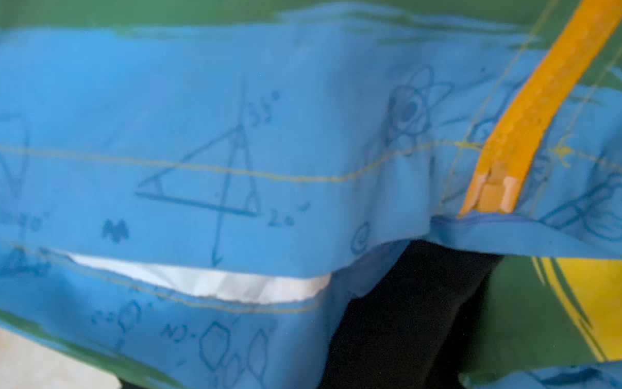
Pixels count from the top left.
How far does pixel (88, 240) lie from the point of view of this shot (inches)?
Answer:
3.0
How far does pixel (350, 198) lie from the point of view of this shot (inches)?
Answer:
2.6
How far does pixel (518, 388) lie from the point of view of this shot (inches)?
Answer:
4.3
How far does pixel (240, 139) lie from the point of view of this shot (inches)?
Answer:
2.5
